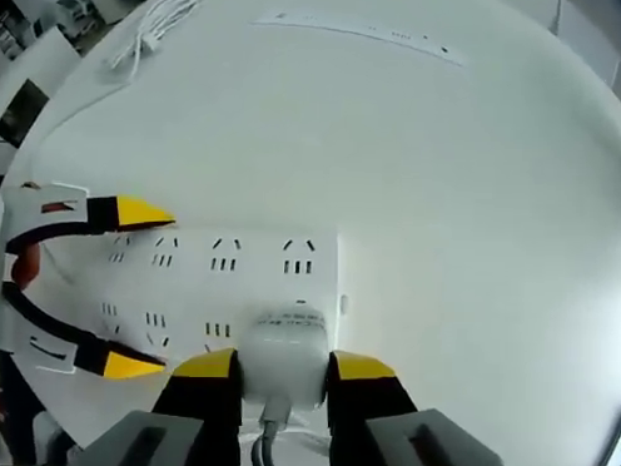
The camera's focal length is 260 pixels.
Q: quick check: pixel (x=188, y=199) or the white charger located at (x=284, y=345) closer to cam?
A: the white charger located at (x=284, y=345)
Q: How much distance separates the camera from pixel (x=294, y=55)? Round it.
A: approximately 10 inches
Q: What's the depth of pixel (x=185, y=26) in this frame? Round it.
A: approximately 12 inches
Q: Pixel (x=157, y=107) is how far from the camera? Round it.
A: approximately 10 inches
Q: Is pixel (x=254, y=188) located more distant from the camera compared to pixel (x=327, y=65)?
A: no
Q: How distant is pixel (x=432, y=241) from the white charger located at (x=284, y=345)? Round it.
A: approximately 6 inches
